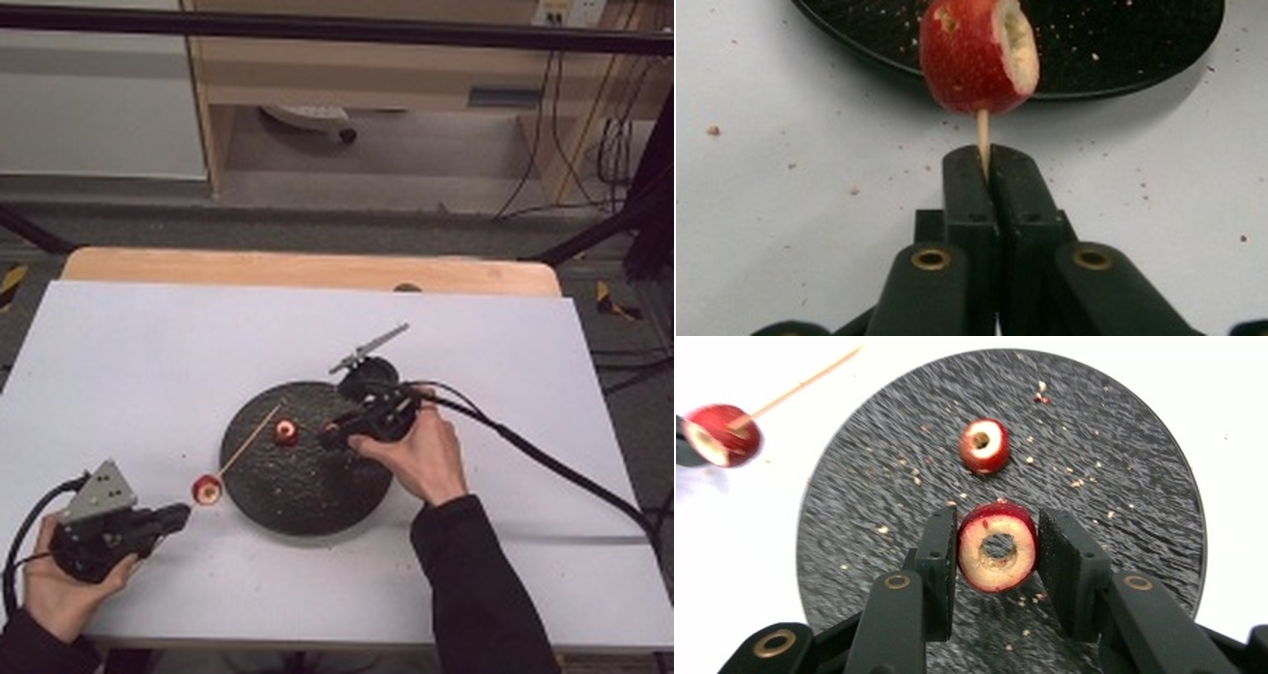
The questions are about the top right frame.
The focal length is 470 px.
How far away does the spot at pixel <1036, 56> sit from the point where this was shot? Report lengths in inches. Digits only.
3.6
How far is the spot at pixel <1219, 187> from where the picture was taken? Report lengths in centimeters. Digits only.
18.0
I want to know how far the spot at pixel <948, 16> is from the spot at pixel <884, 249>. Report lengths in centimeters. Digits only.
8.4
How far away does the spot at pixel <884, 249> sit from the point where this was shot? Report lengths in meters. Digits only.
0.144
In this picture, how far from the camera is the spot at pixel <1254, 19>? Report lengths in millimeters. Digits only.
248
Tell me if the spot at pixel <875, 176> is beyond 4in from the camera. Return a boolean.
true
